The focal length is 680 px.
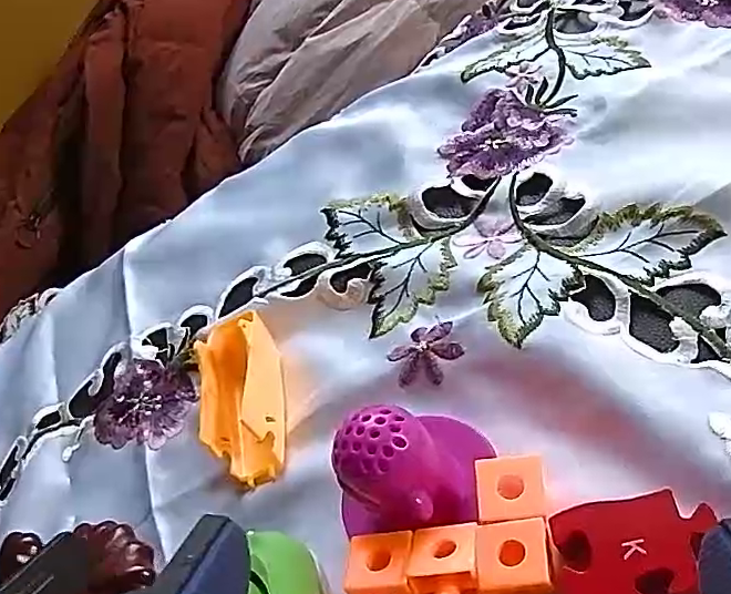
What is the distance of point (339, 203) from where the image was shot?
1.096 feet

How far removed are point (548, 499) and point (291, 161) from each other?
247 mm

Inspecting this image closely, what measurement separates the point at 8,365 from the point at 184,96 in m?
0.283

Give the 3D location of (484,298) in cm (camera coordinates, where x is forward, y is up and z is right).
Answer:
(25.5, -0.1, 4.5)

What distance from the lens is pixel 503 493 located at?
190mm

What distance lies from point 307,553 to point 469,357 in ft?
0.295

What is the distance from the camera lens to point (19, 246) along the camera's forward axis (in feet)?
1.912

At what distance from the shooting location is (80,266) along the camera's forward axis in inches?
24.08

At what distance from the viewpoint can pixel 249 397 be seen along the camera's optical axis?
0.258 metres

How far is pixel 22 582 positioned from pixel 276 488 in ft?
0.335

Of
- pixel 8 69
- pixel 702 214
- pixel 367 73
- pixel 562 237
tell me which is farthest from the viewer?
pixel 8 69

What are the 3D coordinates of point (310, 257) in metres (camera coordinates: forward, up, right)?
(0.319, 0.018, -0.026)

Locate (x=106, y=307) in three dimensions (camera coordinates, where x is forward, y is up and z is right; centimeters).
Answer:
(36.9, -0.4, -14.8)

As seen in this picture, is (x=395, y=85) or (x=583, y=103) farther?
(x=395, y=85)

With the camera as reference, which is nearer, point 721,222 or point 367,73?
point 721,222

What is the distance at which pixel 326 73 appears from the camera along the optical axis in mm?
480

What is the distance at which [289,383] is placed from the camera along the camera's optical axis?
0.898 feet

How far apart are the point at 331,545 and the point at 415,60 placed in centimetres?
34.0

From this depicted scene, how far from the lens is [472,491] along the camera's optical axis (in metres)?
0.195

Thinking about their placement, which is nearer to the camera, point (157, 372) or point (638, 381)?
point (638, 381)

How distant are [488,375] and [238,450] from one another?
0.100m

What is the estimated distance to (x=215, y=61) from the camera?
1.901 ft

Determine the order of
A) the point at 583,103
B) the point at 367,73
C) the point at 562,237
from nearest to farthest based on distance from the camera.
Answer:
the point at 562,237, the point at 583,103, the point at 367,73
